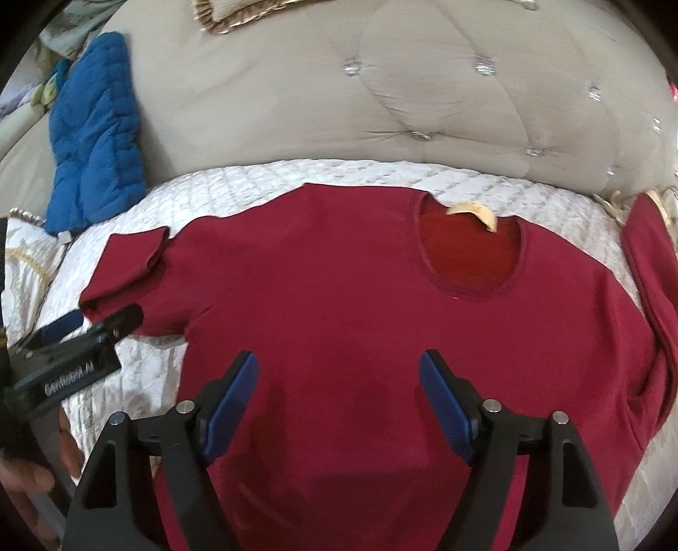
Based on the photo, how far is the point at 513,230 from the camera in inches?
7.83

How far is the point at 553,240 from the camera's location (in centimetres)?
17.9

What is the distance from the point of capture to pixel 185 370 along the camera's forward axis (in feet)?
0.541

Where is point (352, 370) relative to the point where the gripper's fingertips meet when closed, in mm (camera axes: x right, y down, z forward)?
(6, 14, 18)

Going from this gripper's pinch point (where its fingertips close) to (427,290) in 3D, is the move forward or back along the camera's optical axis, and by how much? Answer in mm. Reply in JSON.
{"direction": "forward", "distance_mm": 48}

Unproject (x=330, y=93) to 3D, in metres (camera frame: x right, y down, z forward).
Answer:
(-0.013, -0.245, 0.269)

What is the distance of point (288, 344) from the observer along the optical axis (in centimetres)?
16.1

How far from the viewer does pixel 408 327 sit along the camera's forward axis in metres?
0.162

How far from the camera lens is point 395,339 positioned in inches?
6.22

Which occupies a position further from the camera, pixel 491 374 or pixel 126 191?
pixel 126 191

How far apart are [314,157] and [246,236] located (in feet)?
0.634

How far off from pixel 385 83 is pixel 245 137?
236mm

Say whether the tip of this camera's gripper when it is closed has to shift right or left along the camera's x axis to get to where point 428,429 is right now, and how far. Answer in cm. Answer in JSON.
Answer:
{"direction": "right", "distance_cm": 4.9}

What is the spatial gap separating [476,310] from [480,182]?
194 mm

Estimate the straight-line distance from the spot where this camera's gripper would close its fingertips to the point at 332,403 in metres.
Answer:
0.035

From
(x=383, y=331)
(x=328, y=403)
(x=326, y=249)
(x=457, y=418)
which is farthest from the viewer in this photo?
(x=326, y=249)

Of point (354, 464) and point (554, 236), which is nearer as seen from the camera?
point (354, 464)

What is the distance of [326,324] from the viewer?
16.9cm

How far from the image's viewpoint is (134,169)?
36.3 centimetres

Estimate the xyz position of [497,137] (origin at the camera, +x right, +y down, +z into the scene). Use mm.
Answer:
(197, -185, 243)

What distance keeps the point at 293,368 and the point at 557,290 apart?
0.681 ft

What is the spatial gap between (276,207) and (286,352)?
14.9 cm

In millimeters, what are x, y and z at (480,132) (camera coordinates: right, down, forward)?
(173, -189, 247)

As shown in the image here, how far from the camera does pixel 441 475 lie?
106 mm

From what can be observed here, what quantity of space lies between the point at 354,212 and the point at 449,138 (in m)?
0.183

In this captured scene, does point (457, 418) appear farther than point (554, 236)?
No

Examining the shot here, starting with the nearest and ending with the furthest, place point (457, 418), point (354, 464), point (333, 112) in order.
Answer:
point (457, 418) → point (354, 464) → point (333, 112)
